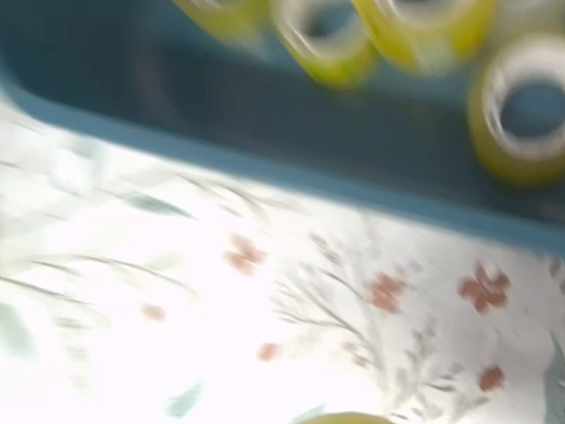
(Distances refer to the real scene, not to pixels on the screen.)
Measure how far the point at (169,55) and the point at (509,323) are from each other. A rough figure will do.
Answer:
About 17 cm.
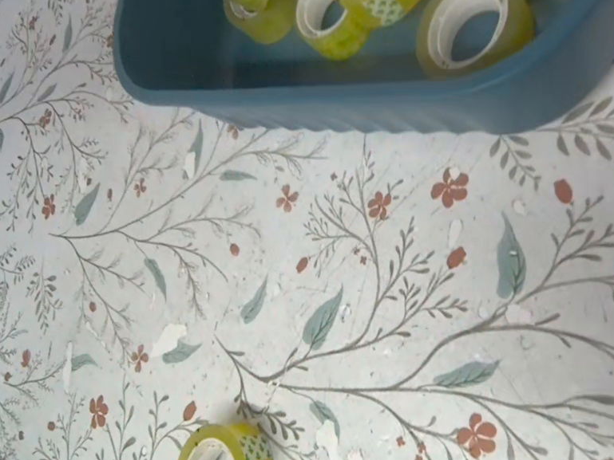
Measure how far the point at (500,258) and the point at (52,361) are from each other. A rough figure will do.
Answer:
About 32 cm.
